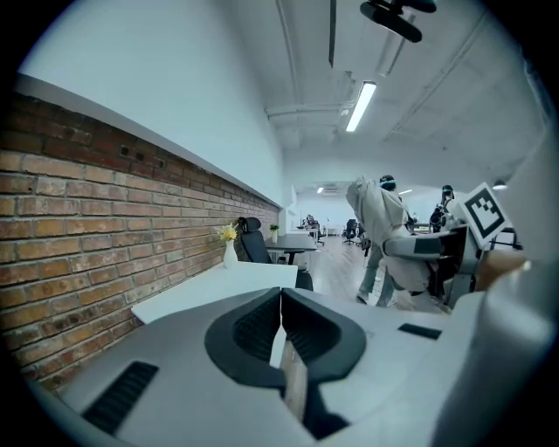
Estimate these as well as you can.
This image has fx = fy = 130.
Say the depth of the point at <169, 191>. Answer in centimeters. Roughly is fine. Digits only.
56
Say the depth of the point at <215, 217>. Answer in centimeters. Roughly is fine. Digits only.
94
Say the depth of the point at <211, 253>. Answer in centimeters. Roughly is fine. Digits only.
89
